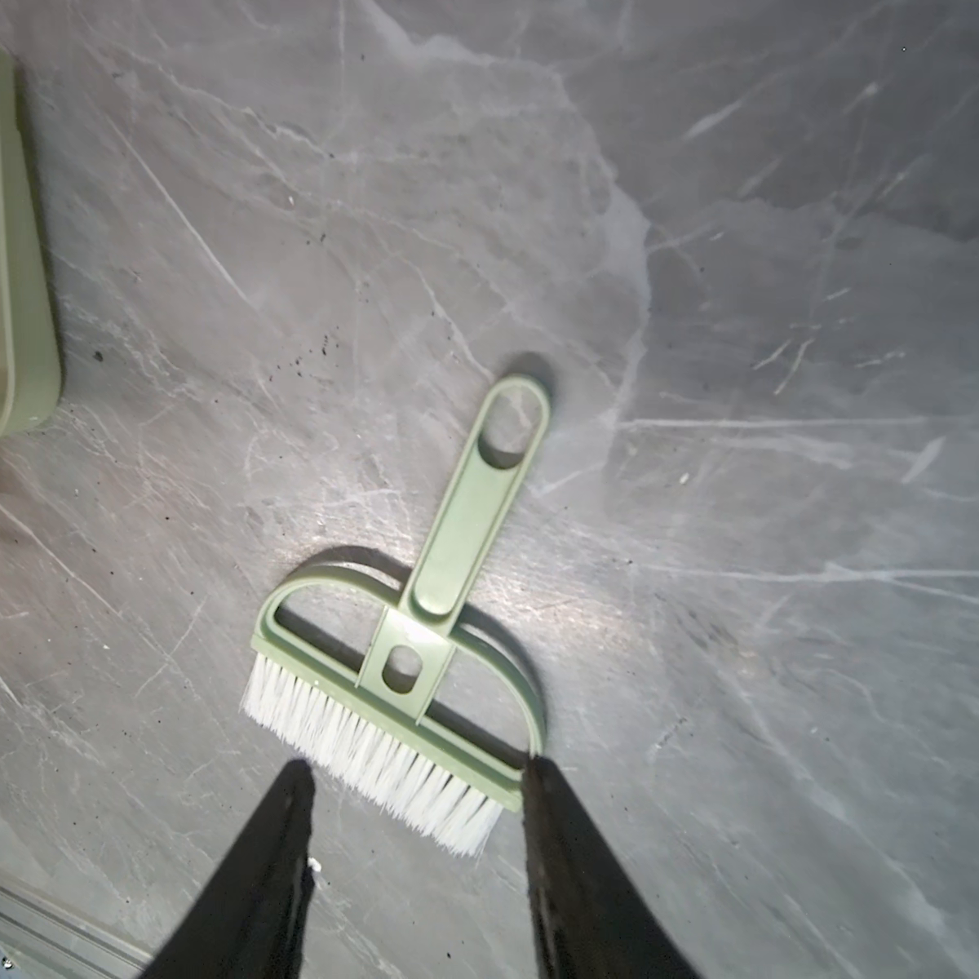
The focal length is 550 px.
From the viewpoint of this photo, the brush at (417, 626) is 17.5 centimetres away.
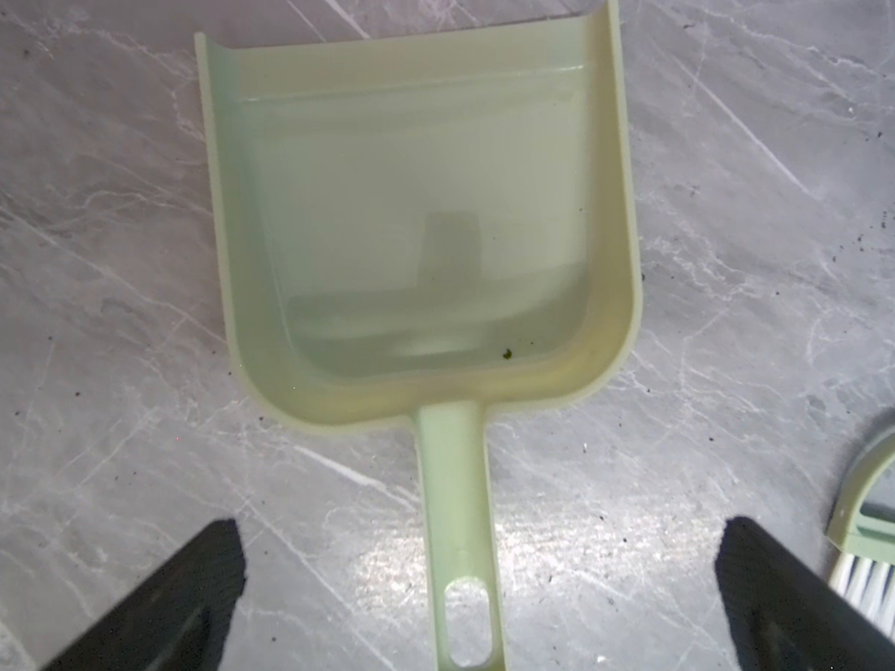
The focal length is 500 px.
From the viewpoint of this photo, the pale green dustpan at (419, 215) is 16.6 centimetres away.
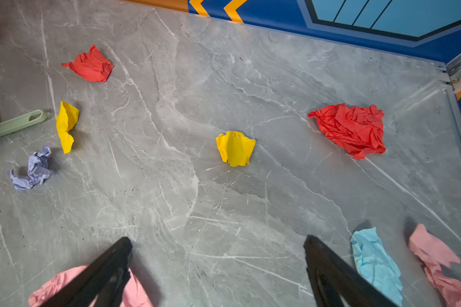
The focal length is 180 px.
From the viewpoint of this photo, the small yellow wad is 25.4 centimetres away.
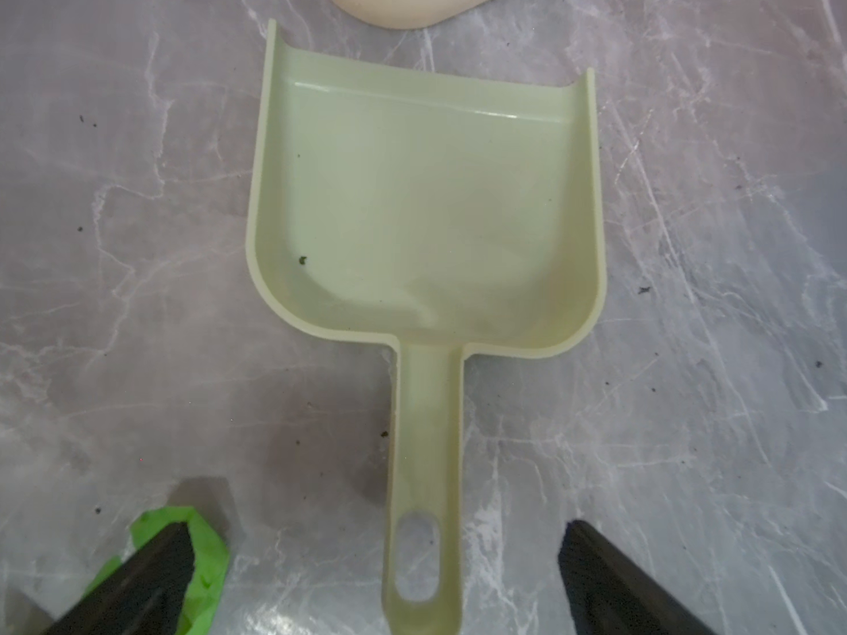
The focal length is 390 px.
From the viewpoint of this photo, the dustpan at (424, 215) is 15.4 centimetres away.
